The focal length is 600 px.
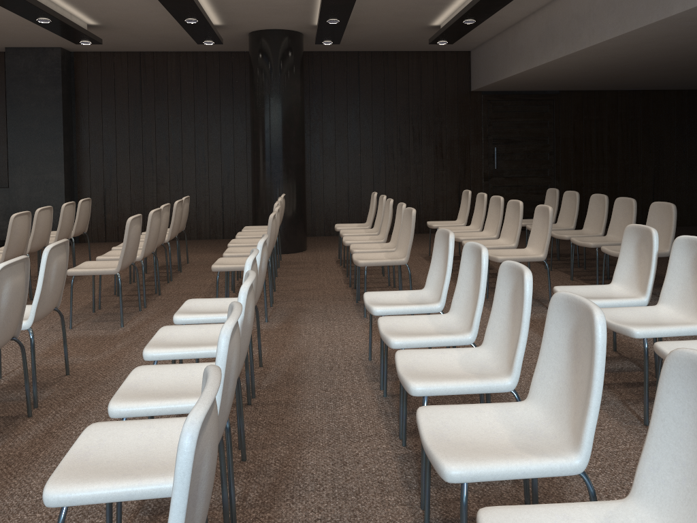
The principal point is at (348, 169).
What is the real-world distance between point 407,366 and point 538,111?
28.6 ft

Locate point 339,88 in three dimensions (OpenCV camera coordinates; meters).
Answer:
(-0.16, -1.38, 10.17)

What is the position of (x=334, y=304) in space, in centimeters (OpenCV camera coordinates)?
(-13, 125, 554)

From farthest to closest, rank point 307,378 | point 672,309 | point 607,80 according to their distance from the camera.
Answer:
1. point 607,80
2. point 307,378
3. point 672,309

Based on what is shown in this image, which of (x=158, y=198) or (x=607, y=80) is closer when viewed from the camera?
(x=607, y=80)

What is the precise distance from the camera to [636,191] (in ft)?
35.0

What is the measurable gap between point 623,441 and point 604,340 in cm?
142

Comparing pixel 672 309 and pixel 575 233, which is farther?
pixel 575 233

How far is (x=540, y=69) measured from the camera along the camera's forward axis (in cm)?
784

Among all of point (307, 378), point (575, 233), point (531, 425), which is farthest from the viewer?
point (575, 233)

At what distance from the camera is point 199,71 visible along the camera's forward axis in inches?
393

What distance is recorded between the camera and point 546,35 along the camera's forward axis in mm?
7201

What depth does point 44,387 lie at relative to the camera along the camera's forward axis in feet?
11.9

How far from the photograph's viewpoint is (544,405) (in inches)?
81.9

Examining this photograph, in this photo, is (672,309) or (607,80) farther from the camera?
(607,80)

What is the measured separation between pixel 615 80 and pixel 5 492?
29.6 ft

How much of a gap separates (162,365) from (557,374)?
163 cm

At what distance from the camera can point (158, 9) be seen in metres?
7.11

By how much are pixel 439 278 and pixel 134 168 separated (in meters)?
7.39

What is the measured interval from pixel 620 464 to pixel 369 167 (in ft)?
25.5

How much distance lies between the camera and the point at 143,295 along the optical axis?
550cm

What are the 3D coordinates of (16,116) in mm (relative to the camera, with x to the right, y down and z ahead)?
(-5206, -824, 9360)

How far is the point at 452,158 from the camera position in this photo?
34.0 ft
